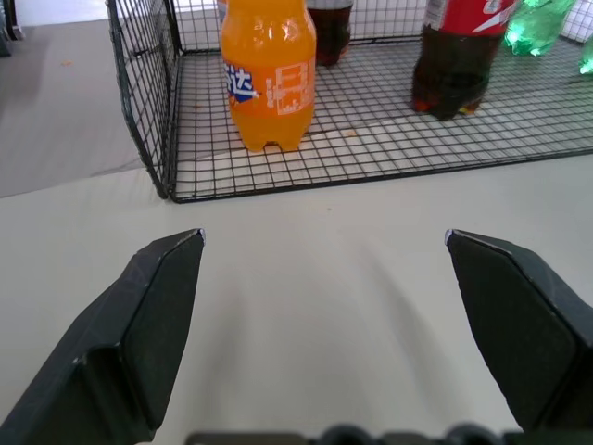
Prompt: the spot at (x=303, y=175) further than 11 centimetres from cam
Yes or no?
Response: yes

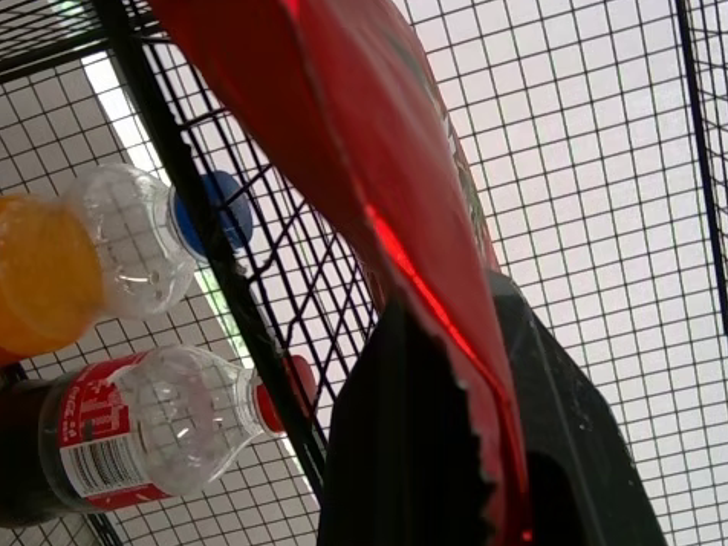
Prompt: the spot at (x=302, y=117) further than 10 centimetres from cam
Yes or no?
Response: no

